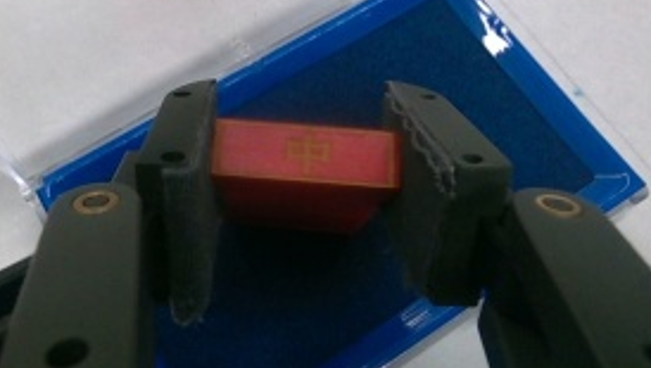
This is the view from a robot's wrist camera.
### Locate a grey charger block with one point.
No grey charger block in this image

### More than 200 millimetres between the camera and the red block? Write 1 for yes and 0 for no.
0

